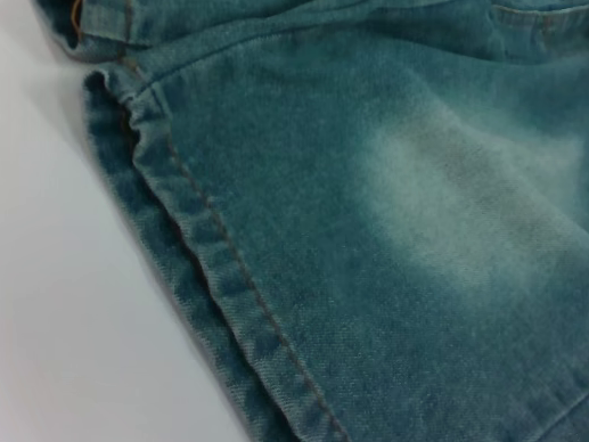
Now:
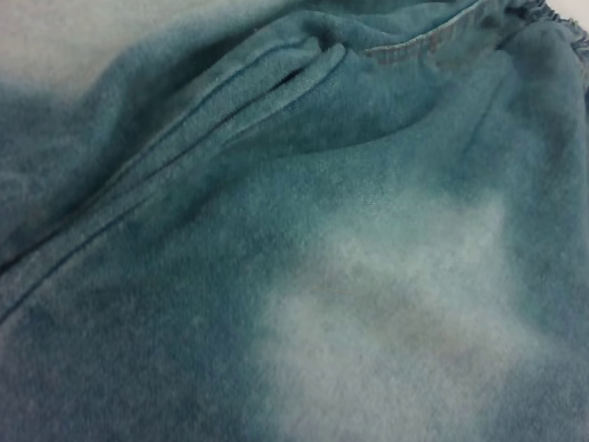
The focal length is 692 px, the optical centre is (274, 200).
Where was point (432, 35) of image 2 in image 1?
[546, 16]
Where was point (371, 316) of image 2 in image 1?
[459, 171]
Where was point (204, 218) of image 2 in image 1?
[344, 57]
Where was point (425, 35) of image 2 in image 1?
[540, 13]
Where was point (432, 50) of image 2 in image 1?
[543, 31]
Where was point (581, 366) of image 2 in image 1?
out of view
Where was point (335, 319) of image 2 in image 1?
[430, 162]
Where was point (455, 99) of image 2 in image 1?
[555, 65]
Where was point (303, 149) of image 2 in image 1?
[425, 44]
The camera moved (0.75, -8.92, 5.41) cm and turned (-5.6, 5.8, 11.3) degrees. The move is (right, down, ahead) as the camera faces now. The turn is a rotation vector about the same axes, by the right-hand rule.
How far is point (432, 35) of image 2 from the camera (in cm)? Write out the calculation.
Same point in image 1: (546, 16)
Lens distortion: small
Corrected for the turn = (546, 16) rotated by (5.6, -5.8, -11.3) degrees = (429, -95)
Shift in y = -95 − 35 = -130 px
Pixels from centre = -95 − 200 = -295 px
Depth = (focal length × move down − pixels from centre × move ahead) / shift = (692 × (-8.92) − (-295) × 5.41) / (-130) = (-6172.64 − (-1595.95)) / (-130) = -4576.69 / (-130) = 35.2 cm
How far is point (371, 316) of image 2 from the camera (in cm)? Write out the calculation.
Same point in image 1: (459, 171)
Lens distortion: small
Corrected for the turn = (459, 171) rotated by (5.6, -5.8, -11.3) degrees = (372, 76)
Shift in y = 76 − 316 = -240 px
Pixels from centre = 76 − 200 = -124 px
Depth = (focal length × move down − pixels from centre × move ahead) / shift = (692 × (-8.92) − (-124) × 5.41) / (-240) = (-6172.64 − (-670.84)) / (-240) = -5501.8 / (-240) = 22.9 cm
